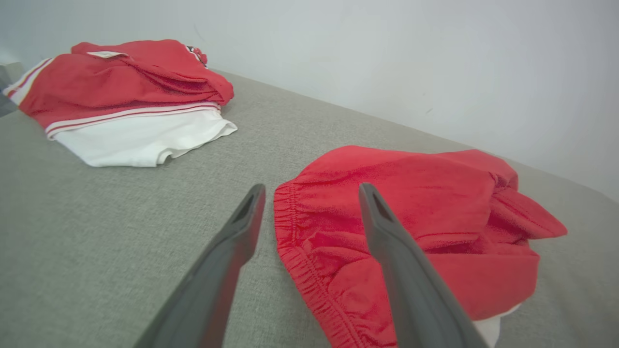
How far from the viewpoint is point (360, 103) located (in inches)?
22.89

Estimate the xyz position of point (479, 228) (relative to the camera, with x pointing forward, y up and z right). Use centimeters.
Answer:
(18.9, -3.6, 13.8)

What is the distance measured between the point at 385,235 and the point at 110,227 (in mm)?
192

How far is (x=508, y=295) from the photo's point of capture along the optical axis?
0.165 meters

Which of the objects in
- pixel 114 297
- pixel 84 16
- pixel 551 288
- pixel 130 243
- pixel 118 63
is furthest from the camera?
pixel 84 16

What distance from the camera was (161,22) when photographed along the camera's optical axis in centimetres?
52.4

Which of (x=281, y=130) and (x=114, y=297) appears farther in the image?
(x=281, y=130)

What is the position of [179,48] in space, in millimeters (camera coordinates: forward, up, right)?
(307, 182, -176)

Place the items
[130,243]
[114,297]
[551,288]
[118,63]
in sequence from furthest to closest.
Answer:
1. [118,63]
2. [551,288]
3. [130,243]
4. [114,297]

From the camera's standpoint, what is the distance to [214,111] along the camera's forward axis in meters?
0.278

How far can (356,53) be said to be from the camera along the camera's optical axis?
517mm

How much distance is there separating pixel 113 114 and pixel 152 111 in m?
0.037

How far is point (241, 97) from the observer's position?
34.4cm

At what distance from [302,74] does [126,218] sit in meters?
0.495

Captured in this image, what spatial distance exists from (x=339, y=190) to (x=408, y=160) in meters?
0.072

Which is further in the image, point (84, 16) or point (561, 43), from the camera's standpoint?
point (84, 16)

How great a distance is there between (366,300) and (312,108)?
11.96 inches

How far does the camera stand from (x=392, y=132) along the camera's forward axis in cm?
38.1

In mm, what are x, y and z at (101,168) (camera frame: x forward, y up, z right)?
(196, 13, -180)

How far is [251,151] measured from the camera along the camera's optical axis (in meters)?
0.250

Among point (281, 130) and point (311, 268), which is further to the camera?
point (281, 130)

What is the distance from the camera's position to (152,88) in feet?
0.878

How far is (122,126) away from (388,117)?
0.542 meters
